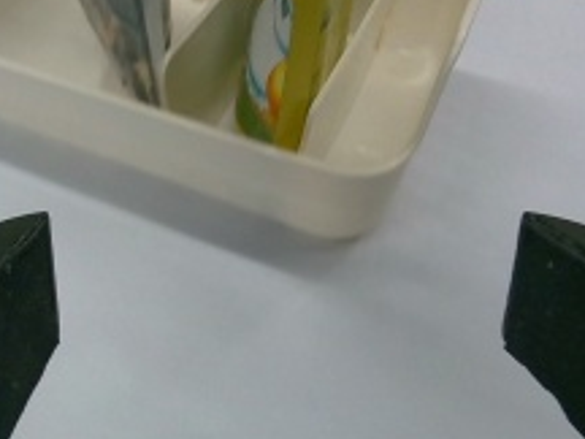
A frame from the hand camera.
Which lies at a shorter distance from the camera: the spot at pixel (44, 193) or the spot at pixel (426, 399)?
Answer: The spot at pixel (426, 399).
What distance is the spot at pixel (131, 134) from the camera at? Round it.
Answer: 21 cm.
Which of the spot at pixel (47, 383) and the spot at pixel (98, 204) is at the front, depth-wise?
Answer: The spot at pixel (47, 383).
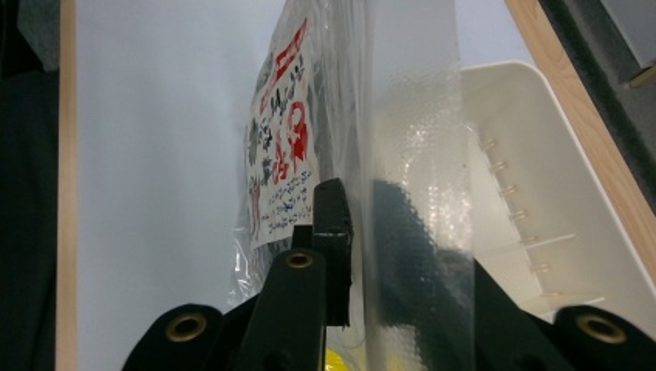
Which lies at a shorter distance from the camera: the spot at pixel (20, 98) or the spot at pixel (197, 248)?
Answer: The spot at pixel (197, 248).
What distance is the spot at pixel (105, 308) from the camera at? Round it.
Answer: 26 cm.
